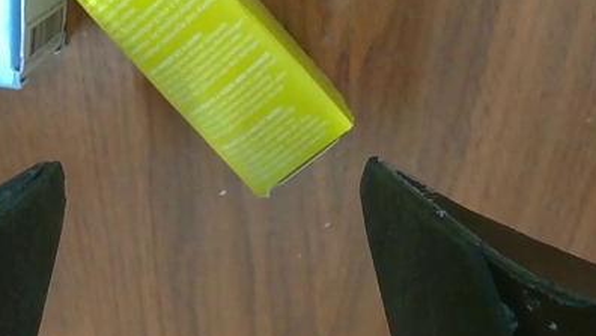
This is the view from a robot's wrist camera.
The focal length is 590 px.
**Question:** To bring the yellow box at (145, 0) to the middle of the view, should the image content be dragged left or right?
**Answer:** right

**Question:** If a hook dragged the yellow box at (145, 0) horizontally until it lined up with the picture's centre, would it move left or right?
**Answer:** right

